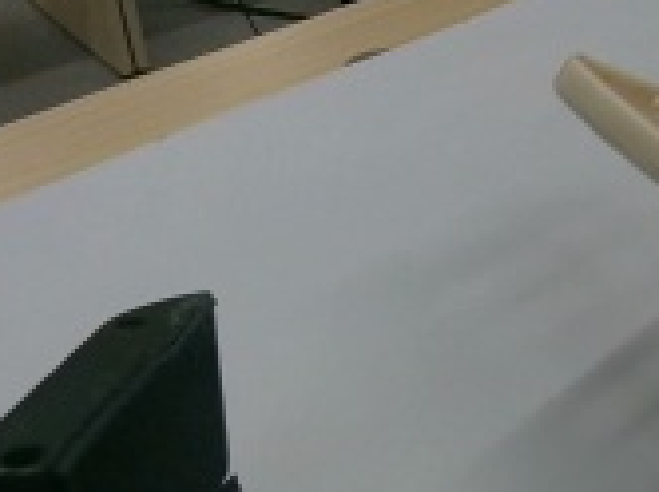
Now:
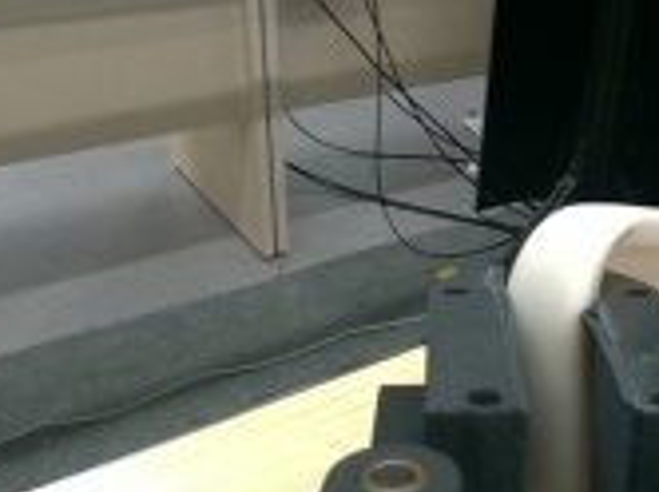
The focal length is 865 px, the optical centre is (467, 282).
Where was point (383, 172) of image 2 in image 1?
out of view
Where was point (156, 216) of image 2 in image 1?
[0, 44]
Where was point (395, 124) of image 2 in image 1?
out of view
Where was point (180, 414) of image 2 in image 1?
hidden
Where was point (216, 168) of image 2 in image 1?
out of view
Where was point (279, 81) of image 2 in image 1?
out of view
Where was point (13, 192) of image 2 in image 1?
out of view
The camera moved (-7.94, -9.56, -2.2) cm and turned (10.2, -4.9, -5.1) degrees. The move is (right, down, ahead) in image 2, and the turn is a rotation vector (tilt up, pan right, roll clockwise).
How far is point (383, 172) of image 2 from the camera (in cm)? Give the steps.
Same point in image 1: out of view, so can't triangulate
Depth by eye ≈ 222.6 cm
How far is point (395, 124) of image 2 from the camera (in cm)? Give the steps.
Same point in image 1: out of view, so can't triangulate
Depth by eye ≈ 203.3 cm
